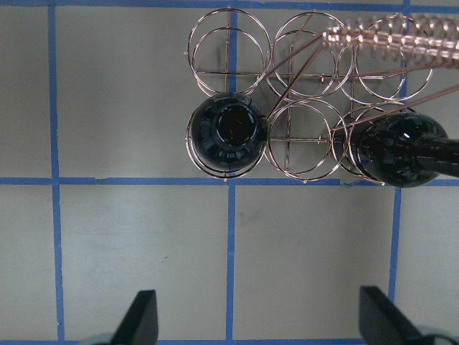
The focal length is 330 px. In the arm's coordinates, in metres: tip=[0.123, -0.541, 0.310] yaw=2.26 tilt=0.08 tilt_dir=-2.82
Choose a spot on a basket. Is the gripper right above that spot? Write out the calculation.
Basket: pixel (391, 37)
Going straight down, the gripper lands at: (234, 206)
Gap right in the image ≈ 0.058 m
Gap up in the image ≈ 0.113 m
Image right, in the arm's axes = (cos(yaw), sin(yaw)) = (cos(2.26), sin(2.26)) = (-0.636, 0.772)
Image up, in the arm's axes = (-sin(yaw), cos(yaw)) = (-0.772, -0.636)
Move = gap right * image right + gap up * image up = 0.058 * (-0.636, 0.772) + 0.113 * (-0.772, -0.636) = (-0.124, -0.027) m
Target = tip + move = (0.123, -0.541) + (-0.124, -0.027) = (-0.001, -0.568) m
Length of the move = sqrt((-0.124)^2 + (-0.027)^2) = 0.127 m
Lined up (within 0.02 m)? 0.127 >= 0.02, so no
